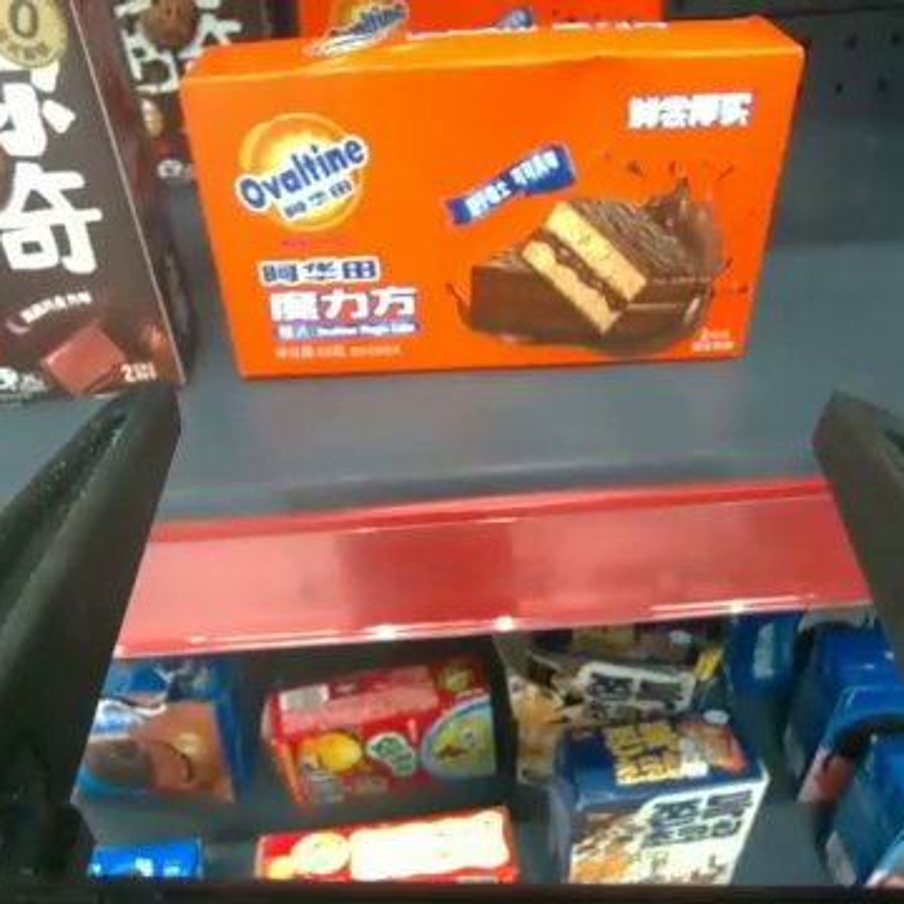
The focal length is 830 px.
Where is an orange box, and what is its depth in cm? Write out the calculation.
Position in the image: (490, 192)
Endpoints: (207, 212), (773, 186)
Span in the image = sqrt((773 - 207)^2 + (212 - 186)^2) = 567 px
Physical span ≈ 17.2 cm
Depth = focal length * physical span / span in the image = 830 * 17.2 / 567 = 25.2 cm
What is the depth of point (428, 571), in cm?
24.4
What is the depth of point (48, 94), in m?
0.225
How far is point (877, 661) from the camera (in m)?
0.522
